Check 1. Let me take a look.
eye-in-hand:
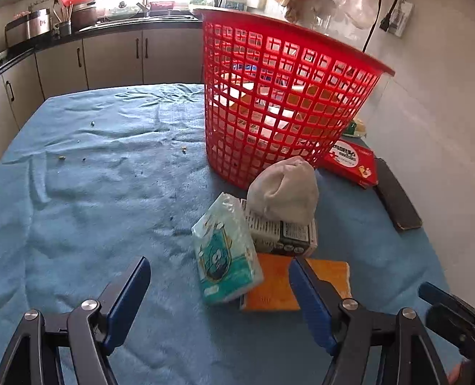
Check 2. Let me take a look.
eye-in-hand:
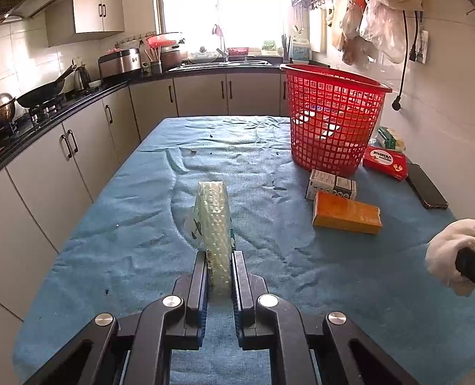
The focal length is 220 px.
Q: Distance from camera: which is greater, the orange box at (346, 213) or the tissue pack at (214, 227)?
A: I'd go with the orange box.
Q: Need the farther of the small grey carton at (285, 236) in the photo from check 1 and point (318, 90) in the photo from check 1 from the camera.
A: Looks like the small grey carton at (285, 236) in the photo from check 1.
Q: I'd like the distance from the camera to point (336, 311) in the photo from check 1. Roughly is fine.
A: Roughly 7 centimetres.
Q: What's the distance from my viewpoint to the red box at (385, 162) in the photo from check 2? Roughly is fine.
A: Somewhere near 40 centimetres.
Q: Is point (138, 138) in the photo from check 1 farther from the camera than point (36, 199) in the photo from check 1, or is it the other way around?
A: I'd go with point (138, 138) in the photo from check 1.
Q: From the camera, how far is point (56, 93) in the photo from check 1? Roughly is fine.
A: Roughly 96 centimetres.
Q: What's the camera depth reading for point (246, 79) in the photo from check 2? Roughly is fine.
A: That's 135 centimetres.
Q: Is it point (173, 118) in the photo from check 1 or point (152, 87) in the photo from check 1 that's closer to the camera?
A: It looks like point (173, 118) in the photo from check 1 is nearer.
